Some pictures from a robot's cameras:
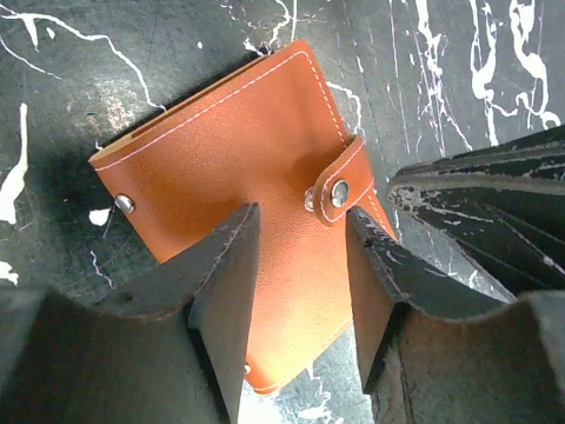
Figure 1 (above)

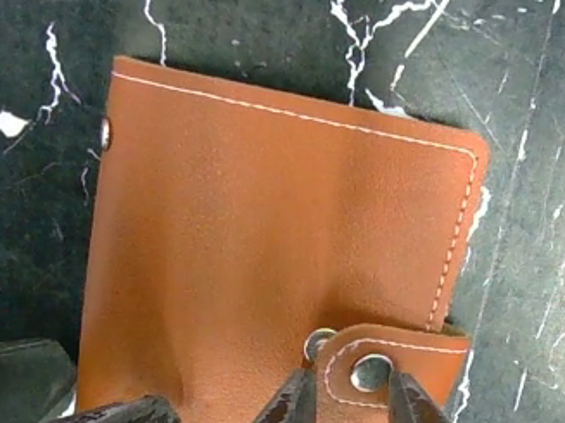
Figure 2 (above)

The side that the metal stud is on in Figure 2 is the right.
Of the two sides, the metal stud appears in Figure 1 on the left.
